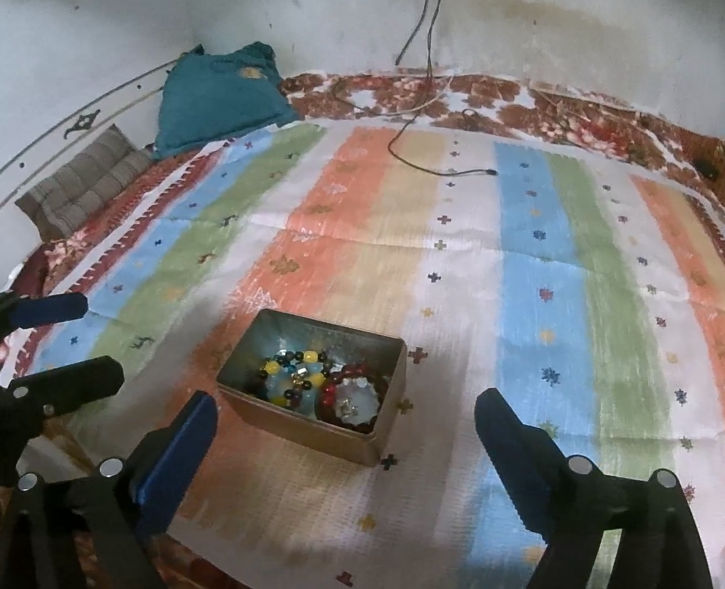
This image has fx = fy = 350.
Q: When you look at this photo, can you tell me which of the two, pixel [180, 114] or pixel [511, 155], is positioned farther away from the camera that took it?
A: Pixel [180, 114]
Q: Need depth of pixel [558, 98] from the camera. No need to be exact.
A: 76 cm
Q: please estimate depth for pixel [489, 161]
No need to be exact.
A: 61 cm
Q: Which one is less deep in the scene, pixel [140, 284] or pixel [58, 236]?
A: Pixel [140, 284]
